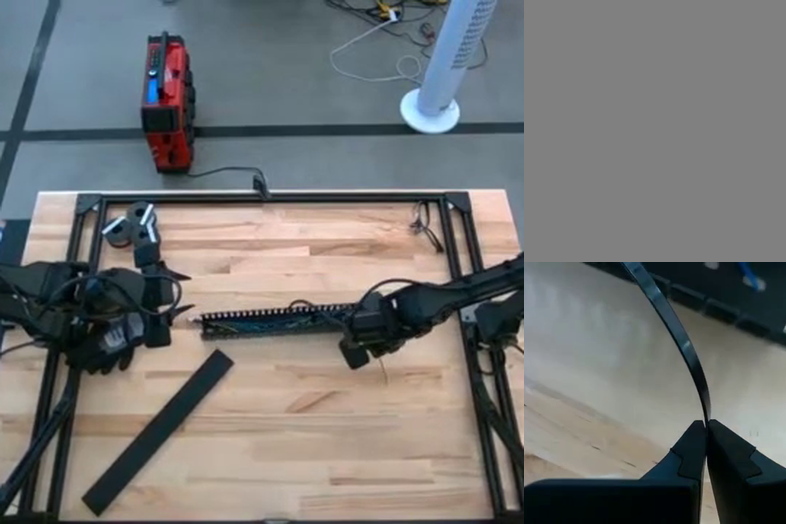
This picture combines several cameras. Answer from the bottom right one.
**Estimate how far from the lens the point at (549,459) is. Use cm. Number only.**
17.9

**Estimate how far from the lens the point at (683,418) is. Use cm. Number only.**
15.2

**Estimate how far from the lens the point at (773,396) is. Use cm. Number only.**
13.7

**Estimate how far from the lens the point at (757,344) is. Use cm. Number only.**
13.1

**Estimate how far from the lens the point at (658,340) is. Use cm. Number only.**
14.1

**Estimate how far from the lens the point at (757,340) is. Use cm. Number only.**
13.0

